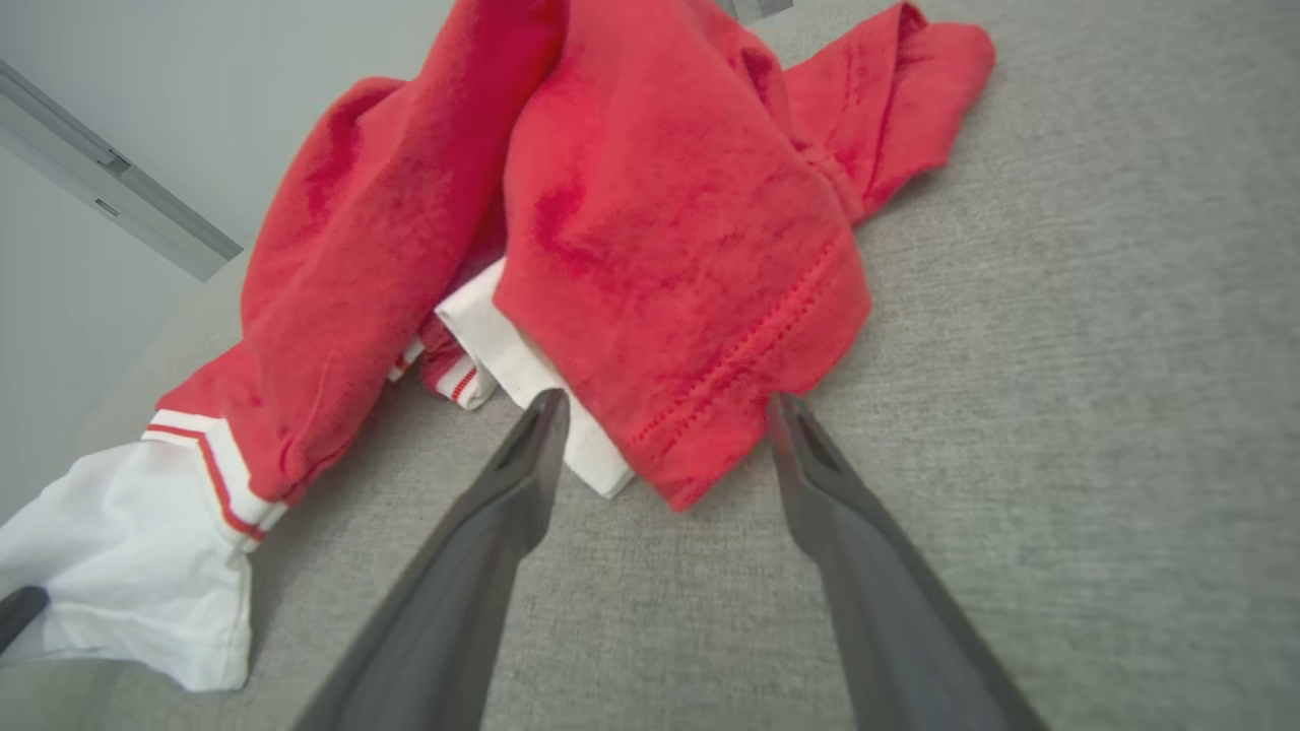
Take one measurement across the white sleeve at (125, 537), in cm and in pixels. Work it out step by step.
True size ≈ 7.3 cm
Edges: (125, 446), (125, 659)
Size in the image = 659 − 446 = 213 px
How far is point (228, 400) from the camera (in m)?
0.175
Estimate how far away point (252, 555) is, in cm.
17.3
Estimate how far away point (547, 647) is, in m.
0.109
